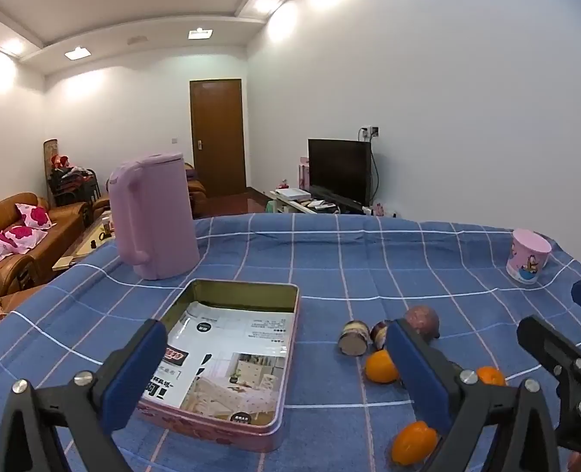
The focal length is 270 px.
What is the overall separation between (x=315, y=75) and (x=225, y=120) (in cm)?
235.9

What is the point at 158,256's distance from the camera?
418mm

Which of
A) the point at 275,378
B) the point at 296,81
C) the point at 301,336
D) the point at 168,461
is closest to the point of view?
the point at 168,461

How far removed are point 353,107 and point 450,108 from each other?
87.5cm

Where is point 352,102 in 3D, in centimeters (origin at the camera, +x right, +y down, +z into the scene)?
(49.1, -103.9, 183.0)

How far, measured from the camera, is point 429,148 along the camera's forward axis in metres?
1.304

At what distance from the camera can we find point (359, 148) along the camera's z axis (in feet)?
5.510

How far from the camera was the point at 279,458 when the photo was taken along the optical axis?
157mm

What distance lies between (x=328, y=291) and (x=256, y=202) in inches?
149.66

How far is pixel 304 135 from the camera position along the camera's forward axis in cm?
260.8

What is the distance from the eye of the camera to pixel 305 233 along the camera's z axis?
1.713 feet

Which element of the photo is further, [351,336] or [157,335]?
[351,336]

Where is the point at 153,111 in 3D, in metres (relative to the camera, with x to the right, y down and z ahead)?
(-2.144, -2.014, 3.473)

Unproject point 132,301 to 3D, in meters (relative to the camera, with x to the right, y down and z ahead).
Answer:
(-0.249, 0.103, 0.356)

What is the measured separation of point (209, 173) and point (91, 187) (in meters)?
1.994

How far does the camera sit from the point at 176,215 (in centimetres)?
43.3

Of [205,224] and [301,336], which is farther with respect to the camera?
[205,224]

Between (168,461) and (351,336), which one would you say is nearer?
(168,461)

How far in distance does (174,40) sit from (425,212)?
13.819ft

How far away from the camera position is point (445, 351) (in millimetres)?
260

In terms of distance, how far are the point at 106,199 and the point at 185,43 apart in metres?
2.820

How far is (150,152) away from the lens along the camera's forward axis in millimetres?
3651

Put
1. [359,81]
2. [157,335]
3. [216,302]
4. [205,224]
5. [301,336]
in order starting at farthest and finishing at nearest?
[359,81] → [205,224] → [216,302] → [301,336] → [157,335]
